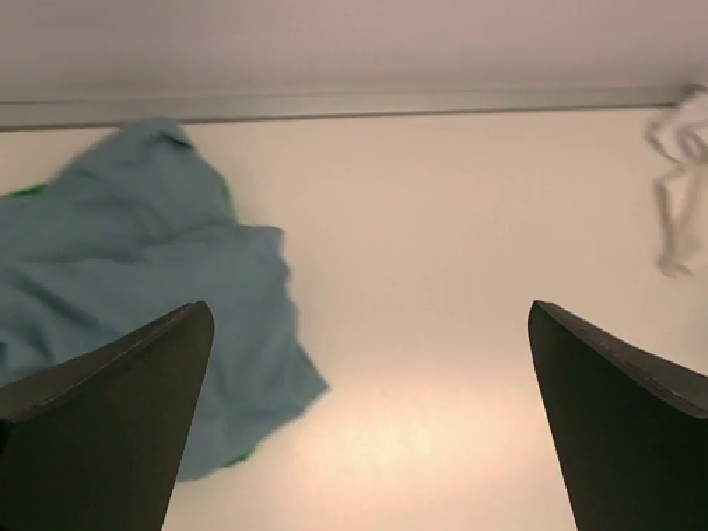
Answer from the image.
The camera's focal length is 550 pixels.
<question>Give the straight-line distance between the blue shirt seen at [107, 271] and the tool tip.</question>
<answer>Approximately 304 millimetres</answer>
